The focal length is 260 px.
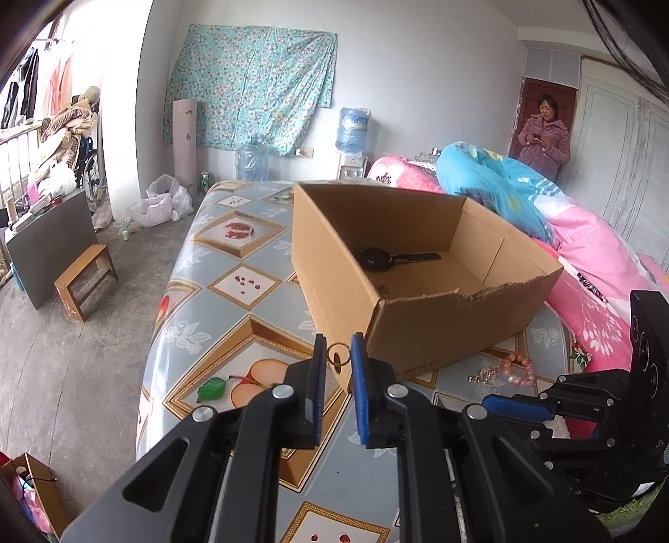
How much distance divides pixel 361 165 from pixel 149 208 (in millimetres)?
1615

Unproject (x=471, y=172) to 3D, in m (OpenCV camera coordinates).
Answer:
(0.348, -0.277, 0.545)

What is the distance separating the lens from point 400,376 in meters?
0.211

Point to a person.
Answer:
[544, 142]

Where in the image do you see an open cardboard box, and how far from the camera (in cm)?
(418, 322), 15.9 cm

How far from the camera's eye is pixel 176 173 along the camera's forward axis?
1.558 m

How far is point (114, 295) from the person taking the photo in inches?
31.63

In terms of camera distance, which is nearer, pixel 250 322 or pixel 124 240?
pixel 250 322

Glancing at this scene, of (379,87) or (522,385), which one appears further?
(379,87)

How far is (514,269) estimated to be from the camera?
0.312m

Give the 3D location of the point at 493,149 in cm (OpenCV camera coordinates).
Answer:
(185.6, -155.2, 230.2)

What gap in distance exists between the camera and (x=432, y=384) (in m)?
0.225

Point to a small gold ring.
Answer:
(338, 355)

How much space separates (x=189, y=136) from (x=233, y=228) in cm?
168.0

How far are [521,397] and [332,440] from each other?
0.148 m

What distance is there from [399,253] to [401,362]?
25.3 centimetres

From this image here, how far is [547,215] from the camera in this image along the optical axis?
540 mm

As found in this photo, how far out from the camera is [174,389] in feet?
0.575

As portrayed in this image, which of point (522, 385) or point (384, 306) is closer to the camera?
point (384, 306)

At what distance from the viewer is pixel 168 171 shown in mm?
1606

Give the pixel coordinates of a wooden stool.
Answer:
(86, 280)
